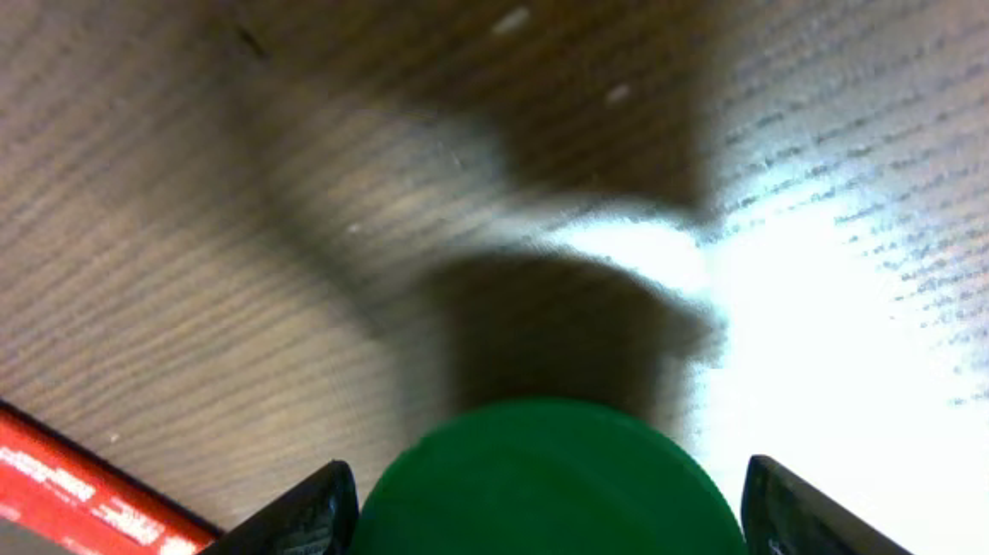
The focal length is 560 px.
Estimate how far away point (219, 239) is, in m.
0.103
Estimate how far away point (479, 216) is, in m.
0.095
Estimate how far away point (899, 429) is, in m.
0.116
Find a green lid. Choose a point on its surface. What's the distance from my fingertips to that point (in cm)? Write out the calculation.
Where the fingertips would meet: pixel (540, 508), depth ~ 9.5 cm
Green lid: pixel (544, 513), depth ~ 8.5 cm
Forward = object depth - fingertip depth = 8.5 - 9.5 = -1.0 cm
Right of the fingertips ~ 0.1 cm
Down from the fingertips ~ -0.3 cm
Distance = sqrt(forward**2 + right**2 + down**2) = sqrt((-1.0)**2 + 0.1**2 + (-0.3)**2) = 1.0 cm
